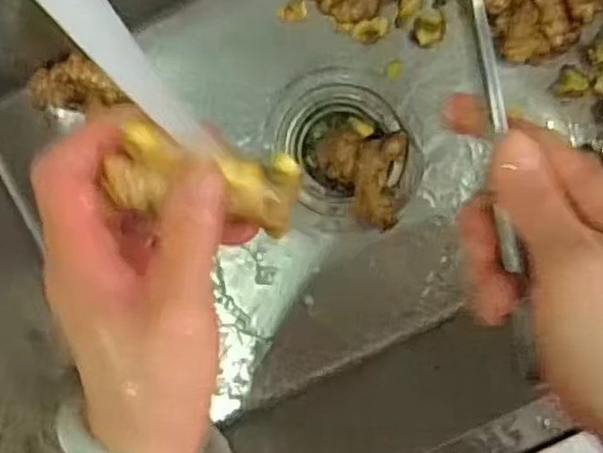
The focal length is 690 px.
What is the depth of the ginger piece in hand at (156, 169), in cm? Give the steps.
Opposite edges: (104, 158), (293, 206)
True span ≈ 7.5 cm
Span in the image = √((293 − 104)² + (206 − 158)²) = 195 px
Depth = focal length × true span / span in the image = 690 × 7.5 / 195 = 26.5 cm
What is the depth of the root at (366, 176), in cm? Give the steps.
Opposite edges: (361, 130), (361, 225)
True span ≈ 8.1 cm
Span in the image = 225 − 130 = 95 px
Depth = focal length × true span / span in the image = 690 × 8.1 / 95 = 58.8 cm
